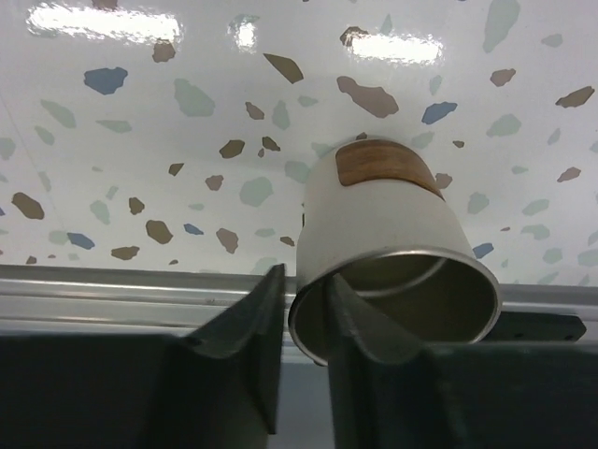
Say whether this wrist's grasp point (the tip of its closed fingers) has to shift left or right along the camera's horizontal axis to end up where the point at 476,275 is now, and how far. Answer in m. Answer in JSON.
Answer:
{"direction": "right", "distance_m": 0.064}

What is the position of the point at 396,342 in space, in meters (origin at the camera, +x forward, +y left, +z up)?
(0.073, -0.018, -0.022)

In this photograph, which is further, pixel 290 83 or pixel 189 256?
pixel 189 256

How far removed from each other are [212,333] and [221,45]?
0.395ft

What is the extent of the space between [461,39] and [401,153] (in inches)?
2.00

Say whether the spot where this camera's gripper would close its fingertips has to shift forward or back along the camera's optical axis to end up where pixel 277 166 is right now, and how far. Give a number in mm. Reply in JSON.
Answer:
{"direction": "forward", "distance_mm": 38}

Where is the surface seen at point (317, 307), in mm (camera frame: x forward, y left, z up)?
(147, -4, -31)

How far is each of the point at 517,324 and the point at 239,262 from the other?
210 millimetres

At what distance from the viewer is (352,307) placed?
0.098 meters

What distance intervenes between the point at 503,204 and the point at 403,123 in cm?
8.1

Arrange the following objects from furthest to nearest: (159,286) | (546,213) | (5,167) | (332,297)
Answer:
(159,286), (546,213), (5,167), (332,297)

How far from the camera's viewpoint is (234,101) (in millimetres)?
165

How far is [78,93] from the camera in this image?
0.527 ft

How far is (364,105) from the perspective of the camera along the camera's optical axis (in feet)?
0.547

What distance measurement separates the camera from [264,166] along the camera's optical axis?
0.188 m

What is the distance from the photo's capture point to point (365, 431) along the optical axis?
0.227ft

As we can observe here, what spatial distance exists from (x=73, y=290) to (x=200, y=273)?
89mm

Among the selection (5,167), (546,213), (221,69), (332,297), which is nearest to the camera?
(332,297)

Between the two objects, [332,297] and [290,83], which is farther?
[290,83]

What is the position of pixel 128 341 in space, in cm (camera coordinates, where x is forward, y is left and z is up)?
(3.4, 1.7, -1.0)

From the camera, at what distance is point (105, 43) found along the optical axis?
0.148 m

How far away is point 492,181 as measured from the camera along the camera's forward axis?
196 mm

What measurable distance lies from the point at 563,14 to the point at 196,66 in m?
0.149

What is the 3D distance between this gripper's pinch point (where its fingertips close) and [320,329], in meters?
0.027

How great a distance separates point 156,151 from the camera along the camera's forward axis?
18.1 centimetres

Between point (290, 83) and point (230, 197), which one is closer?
point (290, 83)

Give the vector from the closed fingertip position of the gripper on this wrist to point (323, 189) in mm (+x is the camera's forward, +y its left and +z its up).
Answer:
(10, -9, 36)
